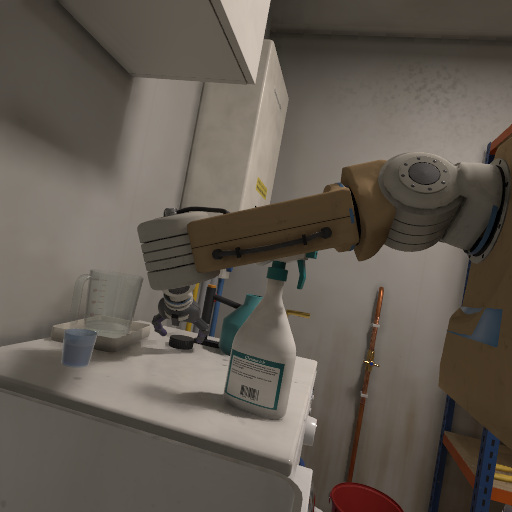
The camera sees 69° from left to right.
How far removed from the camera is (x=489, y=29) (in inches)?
65.44

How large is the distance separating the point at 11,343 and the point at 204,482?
54.3 cm

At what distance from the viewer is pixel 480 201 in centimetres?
38.8

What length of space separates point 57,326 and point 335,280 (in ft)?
4.24

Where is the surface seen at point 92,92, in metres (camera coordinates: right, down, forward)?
(-0.366, -0.366, 0.836)

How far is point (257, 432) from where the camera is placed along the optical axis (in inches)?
20.11

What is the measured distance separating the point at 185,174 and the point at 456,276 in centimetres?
126.8

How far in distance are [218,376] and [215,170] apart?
80.9 cm

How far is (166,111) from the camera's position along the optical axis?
115.9 cm

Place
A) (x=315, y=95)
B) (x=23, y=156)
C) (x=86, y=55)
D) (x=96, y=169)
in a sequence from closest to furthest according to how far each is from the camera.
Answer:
(x=23, y=156) → (x=86, y=55) → (x=96, y=169) → (x=315, y=95)

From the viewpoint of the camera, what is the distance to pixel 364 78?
1838 mm

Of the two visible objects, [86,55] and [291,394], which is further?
[86,55]

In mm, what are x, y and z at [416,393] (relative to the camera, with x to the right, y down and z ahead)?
(725, 621, 1688)

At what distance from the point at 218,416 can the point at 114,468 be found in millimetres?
155

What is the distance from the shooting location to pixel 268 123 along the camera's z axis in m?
1.44

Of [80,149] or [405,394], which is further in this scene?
[405,394]

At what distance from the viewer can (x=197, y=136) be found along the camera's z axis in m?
1.35

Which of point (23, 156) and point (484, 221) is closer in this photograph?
point (484, 221)

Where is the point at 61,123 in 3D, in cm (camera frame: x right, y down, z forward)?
(-39.8, -27.1, 76.6)

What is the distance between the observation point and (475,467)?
1303mm

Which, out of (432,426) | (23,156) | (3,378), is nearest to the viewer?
(3,378)

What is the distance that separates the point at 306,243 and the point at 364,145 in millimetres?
1571

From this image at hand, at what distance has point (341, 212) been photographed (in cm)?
40.8
